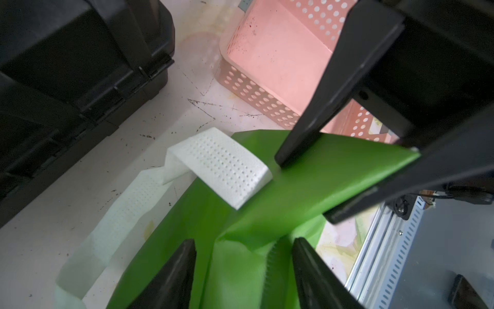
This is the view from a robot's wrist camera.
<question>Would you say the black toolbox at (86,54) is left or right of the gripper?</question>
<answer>Left.</answer>
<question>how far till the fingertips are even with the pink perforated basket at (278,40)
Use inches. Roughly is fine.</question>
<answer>Roughly 12 inches.</answer>
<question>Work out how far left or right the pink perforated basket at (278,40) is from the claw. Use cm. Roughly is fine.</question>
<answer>Right by 7 centimetres.</answer>
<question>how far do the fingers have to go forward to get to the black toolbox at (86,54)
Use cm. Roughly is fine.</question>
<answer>Roughly 6 centimetres.</answer>
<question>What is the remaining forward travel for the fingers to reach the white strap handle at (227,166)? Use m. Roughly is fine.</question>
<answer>Roughly 0.01 metres.</answer>
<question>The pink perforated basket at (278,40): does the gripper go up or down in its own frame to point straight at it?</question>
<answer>Up.</answer>
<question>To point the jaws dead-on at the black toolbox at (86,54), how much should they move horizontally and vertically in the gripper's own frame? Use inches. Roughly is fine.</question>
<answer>Left by 4 inches, then up by 4 inches.</answer>
